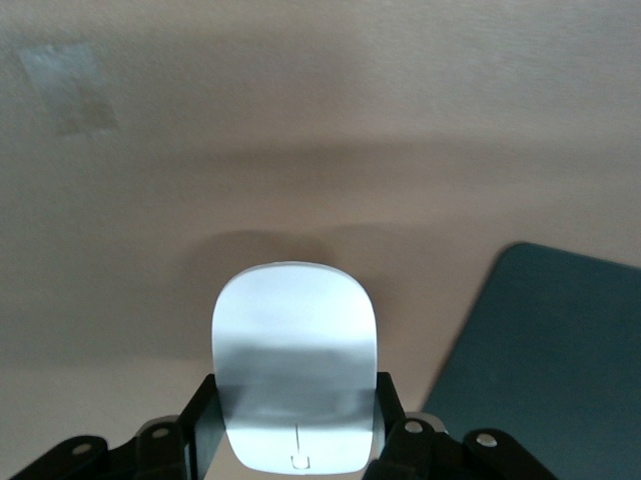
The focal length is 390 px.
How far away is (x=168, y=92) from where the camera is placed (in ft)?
0.459

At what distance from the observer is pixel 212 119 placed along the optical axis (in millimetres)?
145

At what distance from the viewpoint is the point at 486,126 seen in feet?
0.499

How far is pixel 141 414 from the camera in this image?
20.9 centimetres

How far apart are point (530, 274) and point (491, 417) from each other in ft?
0.316

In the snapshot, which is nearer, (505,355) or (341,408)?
(341,408)

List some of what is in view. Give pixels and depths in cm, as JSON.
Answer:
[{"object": "mouse", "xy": [293, 341], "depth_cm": 13.5}]

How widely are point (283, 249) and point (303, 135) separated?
5.0cm

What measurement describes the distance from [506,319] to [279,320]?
4.89 inches

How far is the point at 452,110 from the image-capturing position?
0.149m

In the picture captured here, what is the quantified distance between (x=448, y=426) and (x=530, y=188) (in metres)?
0.145

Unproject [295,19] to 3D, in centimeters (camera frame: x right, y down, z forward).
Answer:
(-0.9, -7.7, 13.2)

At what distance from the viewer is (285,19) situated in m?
0.132

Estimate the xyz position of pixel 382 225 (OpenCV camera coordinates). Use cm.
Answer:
(2.5, -0.8, 16.8)

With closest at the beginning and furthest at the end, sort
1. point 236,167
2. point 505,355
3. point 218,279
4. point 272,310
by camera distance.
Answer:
point 272,310 → point 236,167 → point 218,279 → point 505,355

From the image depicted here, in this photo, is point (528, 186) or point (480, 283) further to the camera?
point (480, 283)

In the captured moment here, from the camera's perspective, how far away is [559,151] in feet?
0.518

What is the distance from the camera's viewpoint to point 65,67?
5.29 inches
